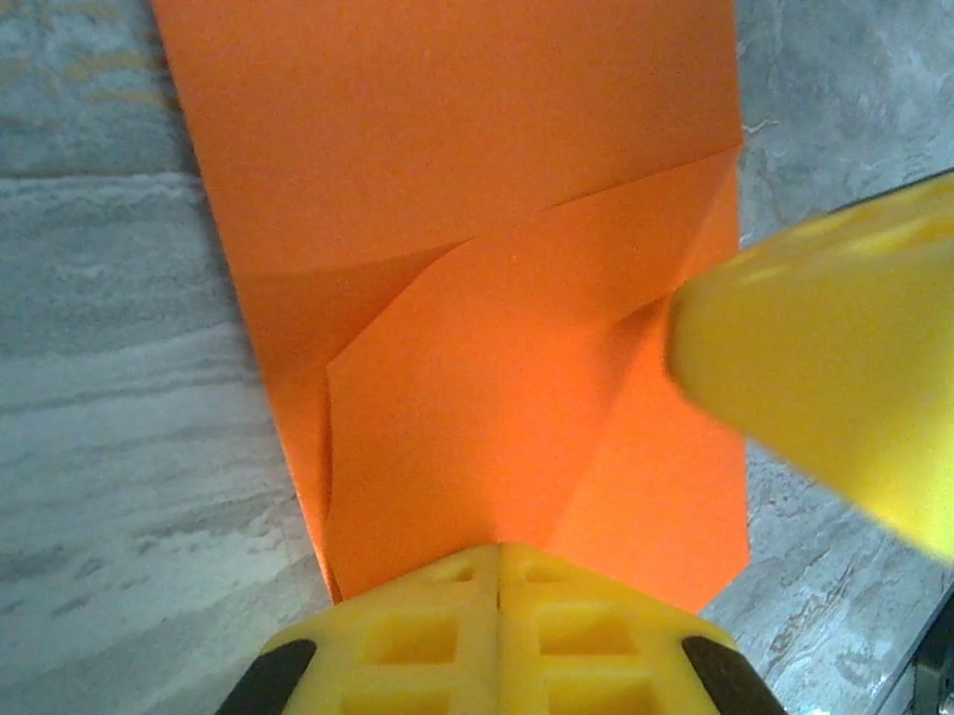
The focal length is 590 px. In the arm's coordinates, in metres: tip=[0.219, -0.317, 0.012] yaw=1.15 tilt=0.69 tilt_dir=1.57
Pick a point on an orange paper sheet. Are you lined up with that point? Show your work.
Orange paper sheet: at (465, 194)
Where the gripper would land if lowered vertically: (488, 575)
Error right in the image ~ -0.005 m
Error up in the image ~ 0.058 m
Image right, in the arm's axes = (cos(yaw), sin(yaw)) = (cos(1.15), sin(1.15)) = (0.408, 0.913)
Image up, in the arm's axes = (-sin(yaw), cos(yaw)) = (-0.913, 0.408)
Move = error right * image right + error up * image up = -0.005 * (0.408, 0.913) + 0.058 * (-0.913, 0.408) = (-0.055, 0.019) m
New position = tip + move = (0.219, -0.317) + (-0.055, 0.019) = (0.164, -0.298) m
Length of the move = sqrt((-0.055)**2 + 0.019**2) = 0.058 m
Lined up (within 0.02 m)? 0.058 >= 0.02, so no
